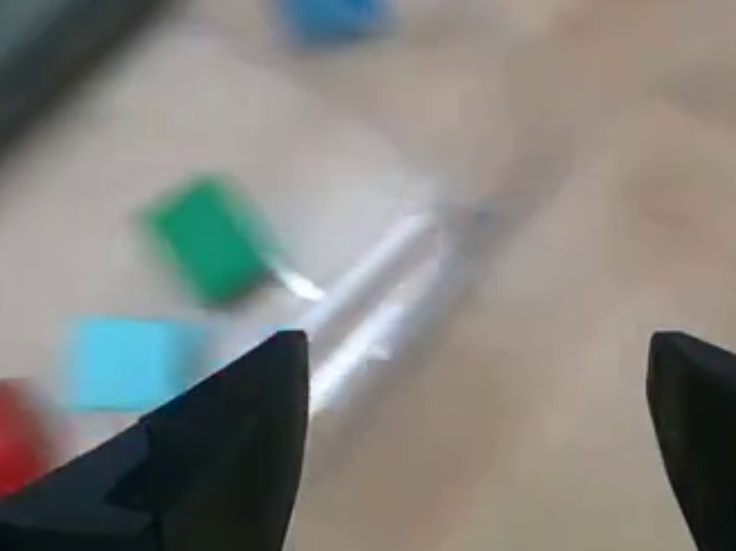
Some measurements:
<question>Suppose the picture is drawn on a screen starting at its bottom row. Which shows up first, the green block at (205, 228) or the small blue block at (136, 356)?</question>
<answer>The small blue block.</answer>
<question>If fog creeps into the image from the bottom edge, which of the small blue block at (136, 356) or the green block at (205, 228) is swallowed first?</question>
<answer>The small blue block.</answer>
